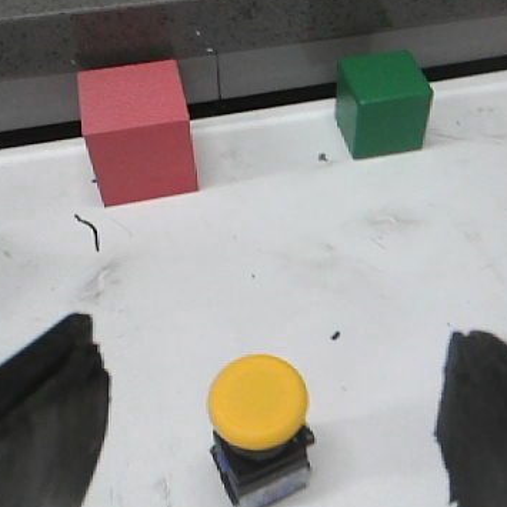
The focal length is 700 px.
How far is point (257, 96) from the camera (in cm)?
49.1
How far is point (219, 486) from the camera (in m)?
0.316
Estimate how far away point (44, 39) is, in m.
0.419
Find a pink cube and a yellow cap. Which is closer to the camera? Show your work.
Pink cube: pixel (136, 132), depth ≈ 39.5 cm
Yellow cap: pixel (256, 399), depth ≈ 26.2 cm
Compare the depths: 26.2 < 39.5
Closer to the camera: yellow cap
